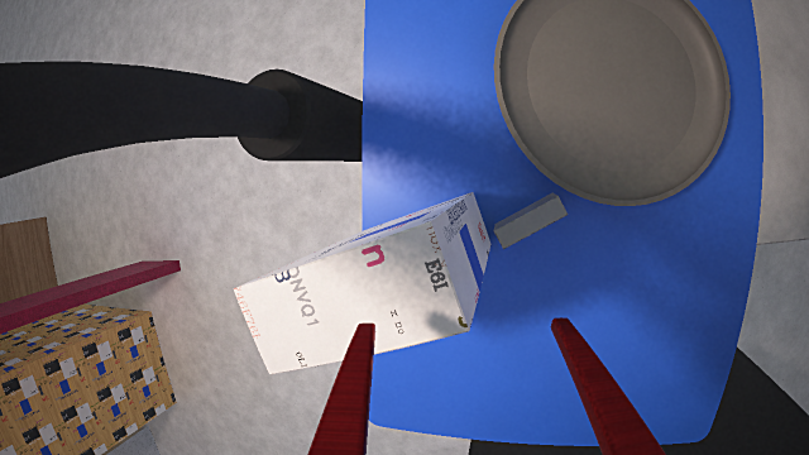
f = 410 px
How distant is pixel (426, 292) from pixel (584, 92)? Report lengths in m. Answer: about 0.245 m
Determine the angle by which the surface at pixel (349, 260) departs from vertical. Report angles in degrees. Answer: about 90 deg
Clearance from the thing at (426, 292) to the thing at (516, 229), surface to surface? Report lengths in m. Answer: about 0.009 m
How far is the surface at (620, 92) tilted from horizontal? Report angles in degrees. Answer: about 0 deg
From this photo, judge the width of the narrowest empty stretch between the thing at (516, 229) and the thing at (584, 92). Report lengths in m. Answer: about 0.007 m
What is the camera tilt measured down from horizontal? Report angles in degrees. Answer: about 73 deg
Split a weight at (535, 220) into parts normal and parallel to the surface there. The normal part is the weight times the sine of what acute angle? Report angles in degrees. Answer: about 90 deg
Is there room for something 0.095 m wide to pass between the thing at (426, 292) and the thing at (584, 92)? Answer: nope
